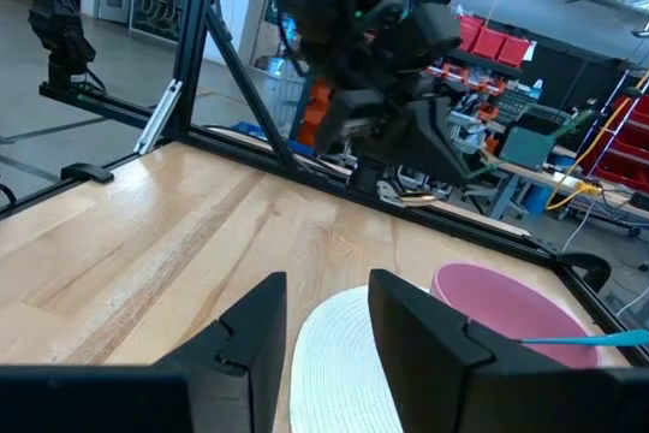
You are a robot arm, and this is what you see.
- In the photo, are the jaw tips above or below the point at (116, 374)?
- Above.
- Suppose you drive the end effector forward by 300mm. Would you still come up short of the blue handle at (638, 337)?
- No.
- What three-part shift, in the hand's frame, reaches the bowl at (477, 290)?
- 197mm right, 169mm down, 276mm forward.
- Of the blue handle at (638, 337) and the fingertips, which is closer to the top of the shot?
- The fingertips.
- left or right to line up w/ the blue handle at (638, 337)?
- Right.
